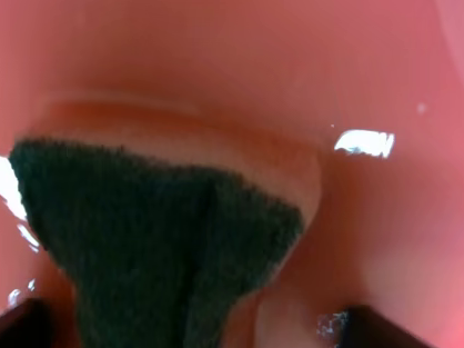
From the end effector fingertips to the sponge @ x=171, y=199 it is 4 centimetres.
